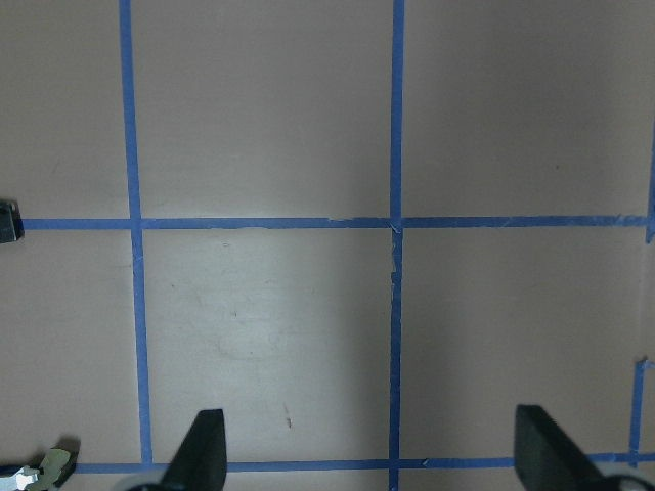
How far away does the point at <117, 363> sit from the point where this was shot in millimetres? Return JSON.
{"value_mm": 451}
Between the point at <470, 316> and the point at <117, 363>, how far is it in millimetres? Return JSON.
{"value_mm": 340}
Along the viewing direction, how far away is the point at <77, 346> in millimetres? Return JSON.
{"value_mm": 448}
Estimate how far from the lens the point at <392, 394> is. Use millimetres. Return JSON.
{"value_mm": 462}
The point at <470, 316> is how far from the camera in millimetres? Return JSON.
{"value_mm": 455}
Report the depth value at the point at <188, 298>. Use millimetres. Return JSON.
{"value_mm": 446}
